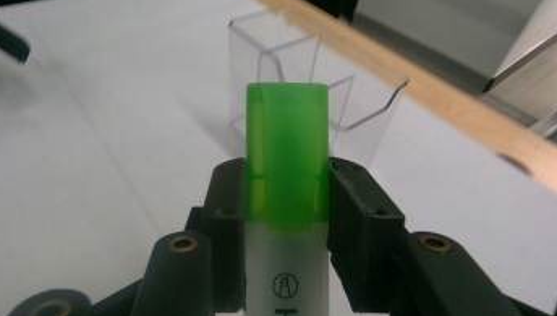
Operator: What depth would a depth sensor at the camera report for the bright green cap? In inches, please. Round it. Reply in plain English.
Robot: The bright green cap has a depth from the camera of 4 inches.
